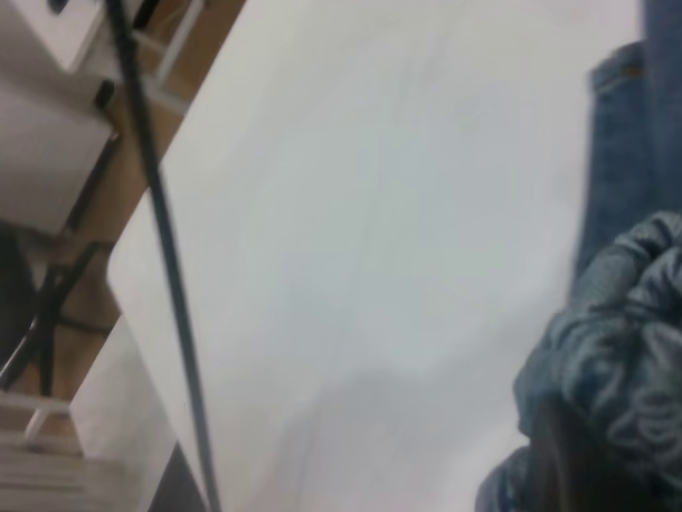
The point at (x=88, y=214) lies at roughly 3.350 m from the camera.
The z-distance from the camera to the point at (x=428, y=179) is 0.446 m.
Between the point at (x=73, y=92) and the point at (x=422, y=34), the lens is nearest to the point at (x=422, y=34).
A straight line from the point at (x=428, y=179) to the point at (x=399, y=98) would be 0.077 m long.
